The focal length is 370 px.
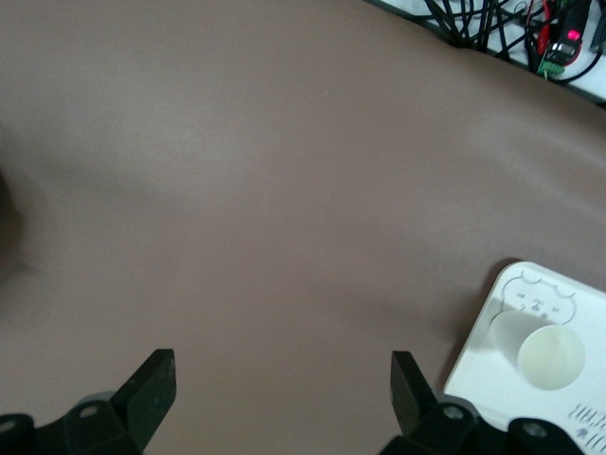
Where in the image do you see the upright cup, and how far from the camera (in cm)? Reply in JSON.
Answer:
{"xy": [549, 356], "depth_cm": 39.1}

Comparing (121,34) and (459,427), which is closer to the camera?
(459,427)

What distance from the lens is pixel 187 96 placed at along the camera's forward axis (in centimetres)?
44.2

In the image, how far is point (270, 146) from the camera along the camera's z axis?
450 millimetres

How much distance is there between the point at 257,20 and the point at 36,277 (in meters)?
0.423

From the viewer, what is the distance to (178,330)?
47.5 centimetres

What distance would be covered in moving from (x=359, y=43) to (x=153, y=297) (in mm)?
405

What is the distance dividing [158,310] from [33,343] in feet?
0.564

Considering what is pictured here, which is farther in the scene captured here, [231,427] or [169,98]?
[231,427]

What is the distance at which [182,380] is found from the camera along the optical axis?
0.483 meters

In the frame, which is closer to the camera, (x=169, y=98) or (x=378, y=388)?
(x=169, y=98)

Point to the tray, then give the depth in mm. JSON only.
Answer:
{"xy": [473, 370], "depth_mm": 478}

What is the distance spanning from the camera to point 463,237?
1.524ft

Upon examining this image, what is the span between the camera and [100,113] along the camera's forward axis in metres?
0.444

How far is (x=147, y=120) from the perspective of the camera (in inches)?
17.53

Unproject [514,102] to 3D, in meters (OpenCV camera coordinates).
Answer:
(0.256, -0.158, 0.446)

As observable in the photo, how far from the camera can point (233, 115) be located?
44.5cm

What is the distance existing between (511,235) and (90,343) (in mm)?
562

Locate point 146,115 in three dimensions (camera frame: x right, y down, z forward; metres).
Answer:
(-0.195, -0.142, 0.444)
